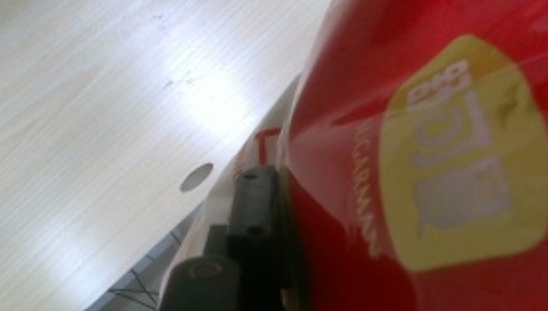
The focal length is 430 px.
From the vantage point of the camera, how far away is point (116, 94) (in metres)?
0.317

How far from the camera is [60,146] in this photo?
316mm

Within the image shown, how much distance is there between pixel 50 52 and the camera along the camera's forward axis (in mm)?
246

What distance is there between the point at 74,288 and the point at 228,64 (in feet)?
0.883

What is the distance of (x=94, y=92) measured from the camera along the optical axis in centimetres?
29.7

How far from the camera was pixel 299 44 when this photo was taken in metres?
0.476

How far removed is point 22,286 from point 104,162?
12.1cm

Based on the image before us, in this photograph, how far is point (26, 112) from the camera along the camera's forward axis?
26.7cm

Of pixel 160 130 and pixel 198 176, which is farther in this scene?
pixel 198 176

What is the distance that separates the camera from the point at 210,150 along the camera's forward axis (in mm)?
526

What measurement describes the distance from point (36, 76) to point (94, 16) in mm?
49

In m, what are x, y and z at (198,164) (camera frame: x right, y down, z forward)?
(-0.092, 0.011, 0.525)

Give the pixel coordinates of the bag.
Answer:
(497, 182)

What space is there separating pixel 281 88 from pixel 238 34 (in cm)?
17.5

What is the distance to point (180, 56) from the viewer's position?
13.27 inches

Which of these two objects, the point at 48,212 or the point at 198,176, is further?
the point at 198,176

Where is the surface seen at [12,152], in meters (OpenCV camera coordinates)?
(-0.172, -0.002, 0.283)

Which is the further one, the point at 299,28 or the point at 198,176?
the point at 198,176
